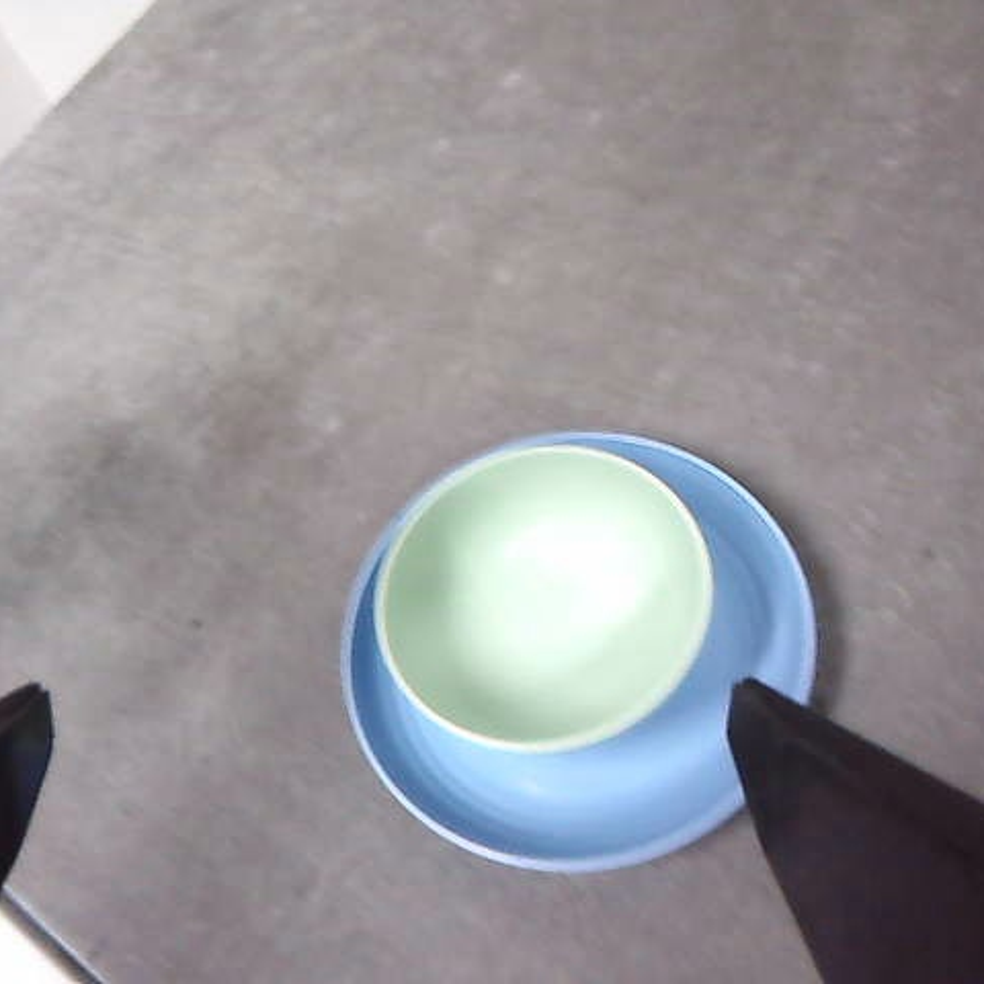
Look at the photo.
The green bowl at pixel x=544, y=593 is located 32.0 cm from the end effector's fingertips.
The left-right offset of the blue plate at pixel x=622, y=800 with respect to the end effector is 9.4 cm right.
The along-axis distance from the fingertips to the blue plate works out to 20.0 cm.
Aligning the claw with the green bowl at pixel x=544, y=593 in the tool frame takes 7.2 cm right and 13.1 cm down.
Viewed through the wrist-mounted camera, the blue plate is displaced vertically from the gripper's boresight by 18.2 cm down.
